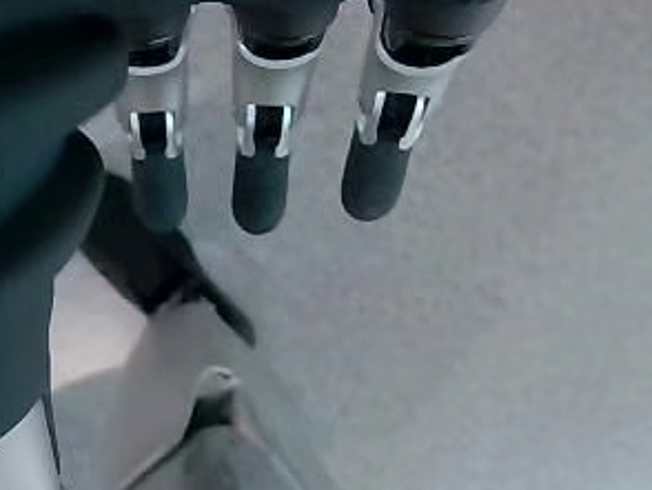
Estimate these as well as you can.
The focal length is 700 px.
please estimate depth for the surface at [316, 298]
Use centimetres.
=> around 60.4 centimetres
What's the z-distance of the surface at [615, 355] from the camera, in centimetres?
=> around 65.5 centimetres
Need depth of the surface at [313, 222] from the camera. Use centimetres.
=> around 59.6 centimetres
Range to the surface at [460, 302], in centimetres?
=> around 62.6 centimetres
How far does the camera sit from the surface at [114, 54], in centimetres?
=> around 7.7 centimetres
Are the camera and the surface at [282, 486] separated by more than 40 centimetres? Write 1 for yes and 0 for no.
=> 0
